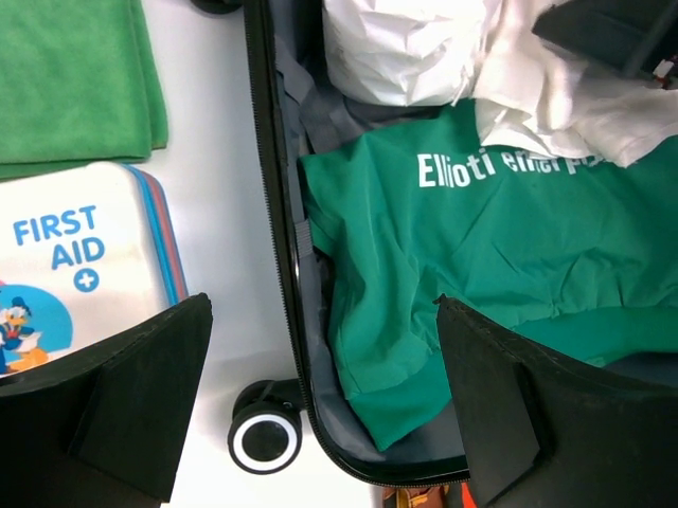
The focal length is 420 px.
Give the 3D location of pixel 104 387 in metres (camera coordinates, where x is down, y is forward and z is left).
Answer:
(0.027, 0.082, 0.048)

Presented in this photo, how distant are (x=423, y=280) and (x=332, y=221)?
82 millimetres

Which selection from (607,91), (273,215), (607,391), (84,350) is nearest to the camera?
(607,391)

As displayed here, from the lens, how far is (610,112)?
0.993 ft

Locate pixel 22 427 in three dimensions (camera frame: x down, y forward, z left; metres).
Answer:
(0.026, 0.061, 0.048)

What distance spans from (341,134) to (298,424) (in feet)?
0.748

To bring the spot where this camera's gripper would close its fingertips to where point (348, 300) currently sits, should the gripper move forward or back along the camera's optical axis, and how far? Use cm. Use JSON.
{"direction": "forward", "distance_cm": 13.8}

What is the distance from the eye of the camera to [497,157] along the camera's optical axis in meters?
0.310

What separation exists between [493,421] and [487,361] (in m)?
0.014

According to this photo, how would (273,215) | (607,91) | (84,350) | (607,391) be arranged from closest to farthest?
(607,391)
(84,350)
(273,215)
(607,91)

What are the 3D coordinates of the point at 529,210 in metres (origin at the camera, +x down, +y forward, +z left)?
(-0.034, 0.312, -0.140)

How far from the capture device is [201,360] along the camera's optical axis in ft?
0.462

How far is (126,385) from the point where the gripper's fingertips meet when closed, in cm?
7.2

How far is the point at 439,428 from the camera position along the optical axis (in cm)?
28.4

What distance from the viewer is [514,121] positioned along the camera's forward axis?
0.979 feet

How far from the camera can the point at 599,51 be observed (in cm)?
26.0

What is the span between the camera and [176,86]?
346 mm

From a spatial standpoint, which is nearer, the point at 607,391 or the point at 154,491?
the point at 607,391

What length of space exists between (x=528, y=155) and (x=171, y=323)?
0.291m

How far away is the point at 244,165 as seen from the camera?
0.350 meters

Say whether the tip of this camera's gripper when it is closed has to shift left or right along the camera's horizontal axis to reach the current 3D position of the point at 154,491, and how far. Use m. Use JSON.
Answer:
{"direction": "left", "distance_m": 0.041}

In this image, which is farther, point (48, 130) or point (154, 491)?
point (48, 130)

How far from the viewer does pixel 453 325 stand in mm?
128

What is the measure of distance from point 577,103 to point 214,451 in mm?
392

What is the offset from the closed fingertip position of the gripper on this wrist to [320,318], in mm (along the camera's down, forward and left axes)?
(24, 132, 8)

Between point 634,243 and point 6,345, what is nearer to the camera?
point 6,345

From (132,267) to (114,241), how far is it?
0.065 feet
